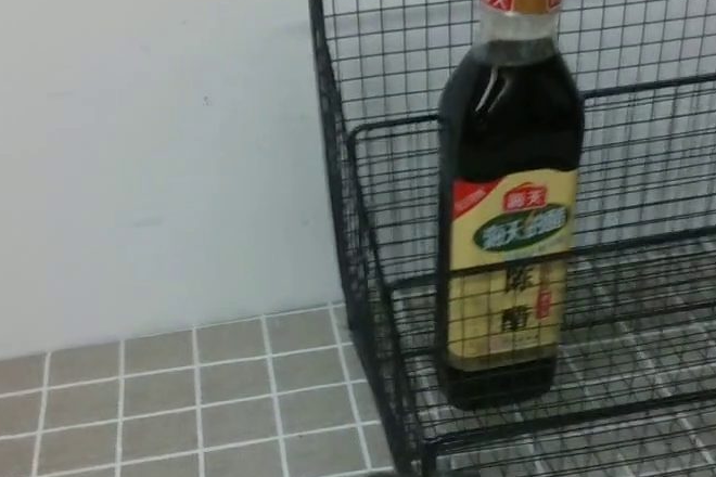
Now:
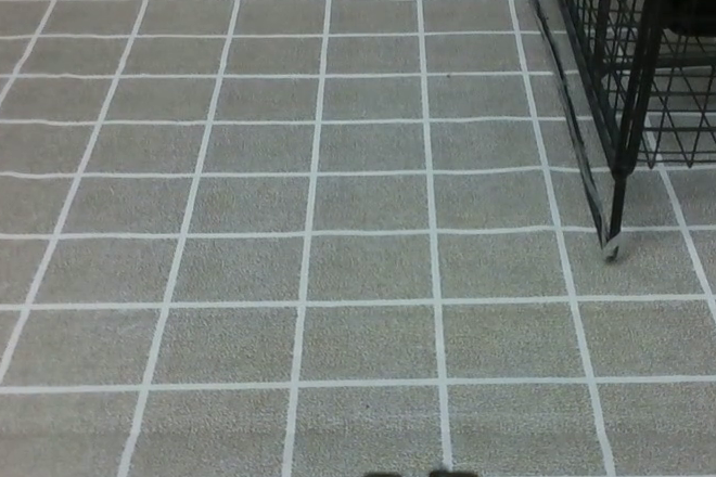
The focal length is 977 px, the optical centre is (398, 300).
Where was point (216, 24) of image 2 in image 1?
[107, 408]
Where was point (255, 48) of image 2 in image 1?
[143, 429]
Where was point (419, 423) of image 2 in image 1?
out of view
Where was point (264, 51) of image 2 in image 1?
[150, 431]
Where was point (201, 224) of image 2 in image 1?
out of view
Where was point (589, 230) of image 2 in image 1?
out of view
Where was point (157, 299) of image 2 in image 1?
out of view
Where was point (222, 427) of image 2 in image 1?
out of view
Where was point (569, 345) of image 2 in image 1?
out of view
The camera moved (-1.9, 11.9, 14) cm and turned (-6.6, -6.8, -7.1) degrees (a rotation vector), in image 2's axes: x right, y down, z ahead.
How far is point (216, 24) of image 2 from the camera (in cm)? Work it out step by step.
Same point in image 1: (107, 408)
Lens distortion: small
Without the rotation = (107, 408) rotated by (6.6, 6.8, 7.1) degrees = (226, 265)
Parallax in y = 265 - 24 = 241 px
Pixels from centre = 265 - 300 = -35 px
Depth = (focal length · move down - pixels from centre · move ahead) / parallax = (977 · 11.9 - (-35) · 14) / 241 = (11626.3 - (-490)) / 241 = 12116.3 / 241 = 50.3 cm
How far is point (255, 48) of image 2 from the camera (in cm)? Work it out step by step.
Same point in image 1: (143, 429)
Lens distortion: small
Without the rotation = (143, 429) rotated by (6.6, 6.8, 7.1) degrees = (258, 290)
Parallax in y = 290 - 48 = 242 px
Pixels from centre = 290 - 300 = -10 px
Depth = (focal length · move down - pixels from centre · move ahead) / parallax = (977 · 11.9 - (-10) · 14) / 242 = (11626.3 - (-140)) / 242 = 11766.3 / 242 = 48.6 cm
